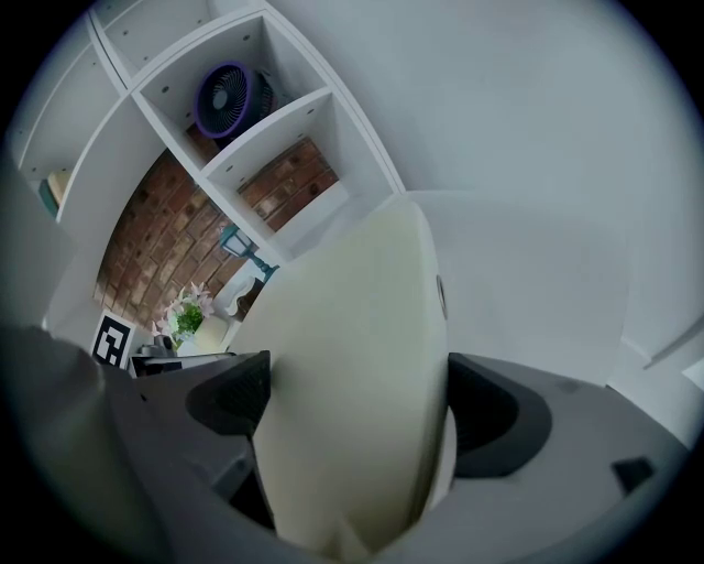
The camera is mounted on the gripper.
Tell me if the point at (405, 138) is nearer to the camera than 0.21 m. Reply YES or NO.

NO

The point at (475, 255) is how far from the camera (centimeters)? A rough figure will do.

17 cm

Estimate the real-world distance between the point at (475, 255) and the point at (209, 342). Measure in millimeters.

610 mm

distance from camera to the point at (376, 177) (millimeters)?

321 mm

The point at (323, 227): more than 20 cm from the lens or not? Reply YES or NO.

YES

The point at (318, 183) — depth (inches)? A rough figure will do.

21 in

